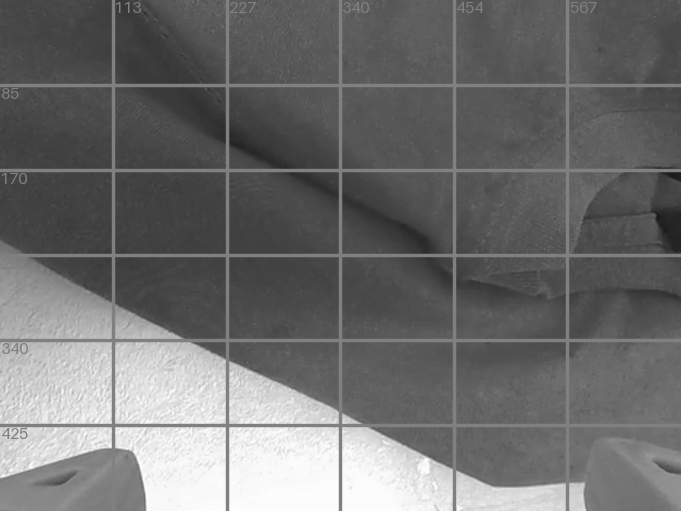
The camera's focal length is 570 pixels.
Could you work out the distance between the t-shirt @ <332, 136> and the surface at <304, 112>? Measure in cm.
0.9 cm
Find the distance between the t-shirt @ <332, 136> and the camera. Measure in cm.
14.5 cm
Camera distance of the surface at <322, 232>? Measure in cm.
15.3 cm
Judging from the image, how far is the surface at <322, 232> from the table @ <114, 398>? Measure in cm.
7.4 cm
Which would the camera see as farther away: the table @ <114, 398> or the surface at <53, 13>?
The table @ <114, 398>
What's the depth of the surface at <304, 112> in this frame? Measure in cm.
14.3 cm
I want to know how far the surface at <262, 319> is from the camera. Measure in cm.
16.1 cm
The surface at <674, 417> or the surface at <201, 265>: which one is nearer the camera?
The surface at <201, 265>
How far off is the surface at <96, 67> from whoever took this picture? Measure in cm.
13.9 cm
